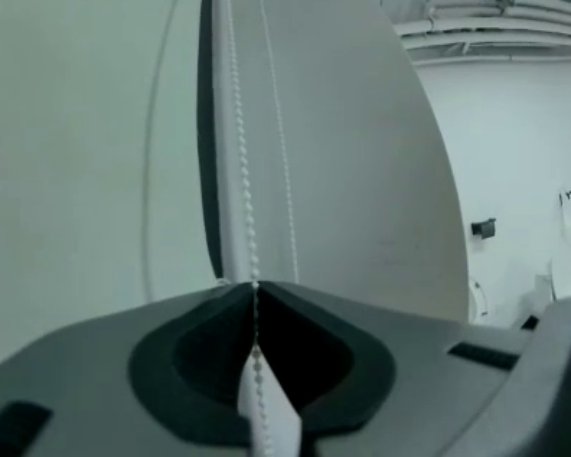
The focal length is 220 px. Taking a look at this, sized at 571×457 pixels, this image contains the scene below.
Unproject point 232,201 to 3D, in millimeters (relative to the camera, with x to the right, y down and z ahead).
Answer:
(-53, -27, 214)

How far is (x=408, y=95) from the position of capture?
17.3 centimetres

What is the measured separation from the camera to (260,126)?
0.678 ft

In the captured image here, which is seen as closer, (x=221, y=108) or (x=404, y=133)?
(x=404, y=133)

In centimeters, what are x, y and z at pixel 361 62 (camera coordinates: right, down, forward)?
(8.5, -16.5, 18.0)

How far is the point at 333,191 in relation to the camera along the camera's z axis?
0.638 feet

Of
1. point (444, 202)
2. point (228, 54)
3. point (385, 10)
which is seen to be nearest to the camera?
point (444, 202)

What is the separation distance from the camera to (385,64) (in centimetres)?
17.5

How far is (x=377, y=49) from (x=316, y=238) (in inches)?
8.13

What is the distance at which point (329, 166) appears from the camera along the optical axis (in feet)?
0.64

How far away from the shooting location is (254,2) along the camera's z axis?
201mm

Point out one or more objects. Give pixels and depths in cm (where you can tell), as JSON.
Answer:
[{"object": "bead chain", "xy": [257, 379]}, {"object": "dark frame strip", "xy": [206, 142], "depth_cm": 20.3}, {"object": "white blind", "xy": [353, 129], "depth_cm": 18.7}]

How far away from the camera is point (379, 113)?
18.1 centimetres

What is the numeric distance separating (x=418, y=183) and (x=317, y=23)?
21.3cm

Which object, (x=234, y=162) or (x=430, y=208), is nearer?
(x=430, y=208)

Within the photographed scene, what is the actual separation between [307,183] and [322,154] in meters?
0.03

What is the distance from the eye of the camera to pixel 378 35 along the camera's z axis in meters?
0.17

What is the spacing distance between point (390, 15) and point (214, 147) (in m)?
2.15
